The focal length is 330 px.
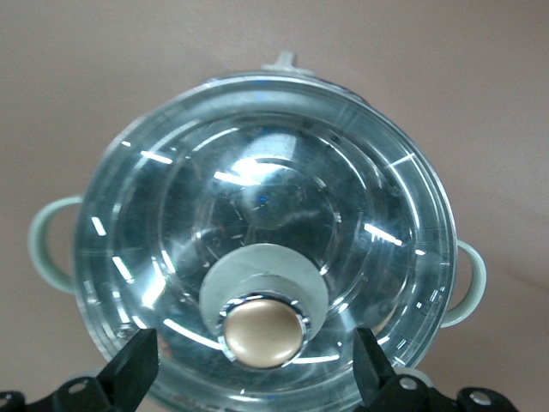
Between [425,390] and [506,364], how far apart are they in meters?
0.388

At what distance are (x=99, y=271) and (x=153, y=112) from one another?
109mm

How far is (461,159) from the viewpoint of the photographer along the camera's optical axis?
0.329m

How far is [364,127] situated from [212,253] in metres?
0.125

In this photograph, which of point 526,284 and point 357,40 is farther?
point 526,284

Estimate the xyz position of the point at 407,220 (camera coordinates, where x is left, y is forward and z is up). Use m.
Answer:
(-0.079, 0.202, -0.006)

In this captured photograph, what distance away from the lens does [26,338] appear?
36.7 cm

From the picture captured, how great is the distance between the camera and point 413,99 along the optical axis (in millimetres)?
313

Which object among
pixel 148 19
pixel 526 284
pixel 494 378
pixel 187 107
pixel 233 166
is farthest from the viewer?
pixel 494 378

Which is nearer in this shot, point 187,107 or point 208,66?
point 187,107

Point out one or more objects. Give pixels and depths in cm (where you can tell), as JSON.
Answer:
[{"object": "lid", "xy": [257, 206]}, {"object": "bronze knob", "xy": [264, 330], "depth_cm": 15.0}]

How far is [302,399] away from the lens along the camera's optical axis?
21.3 cm

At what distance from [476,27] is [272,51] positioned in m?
0.186

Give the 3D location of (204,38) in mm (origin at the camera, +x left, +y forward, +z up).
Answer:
(65, 296, 154)

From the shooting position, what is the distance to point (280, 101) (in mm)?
184

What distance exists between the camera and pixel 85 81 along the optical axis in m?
0.304

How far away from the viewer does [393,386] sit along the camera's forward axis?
4.05 inches

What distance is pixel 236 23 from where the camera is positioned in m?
0.294
